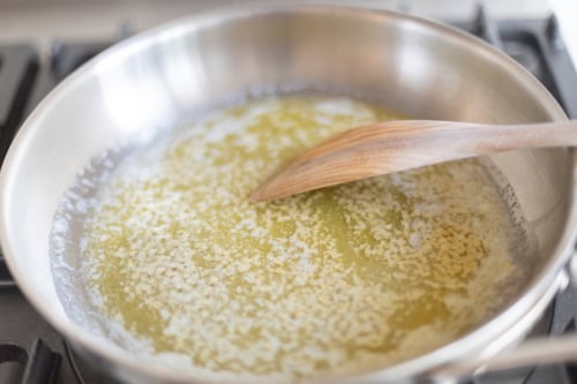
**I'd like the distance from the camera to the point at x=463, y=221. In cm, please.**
approx. 47.3 cm

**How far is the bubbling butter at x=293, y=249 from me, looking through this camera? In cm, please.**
approx. 46.5 cm

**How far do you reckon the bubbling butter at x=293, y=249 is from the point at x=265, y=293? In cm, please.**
approx. 2.8 cm

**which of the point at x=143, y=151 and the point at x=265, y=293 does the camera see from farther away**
the point at x=143, y=151

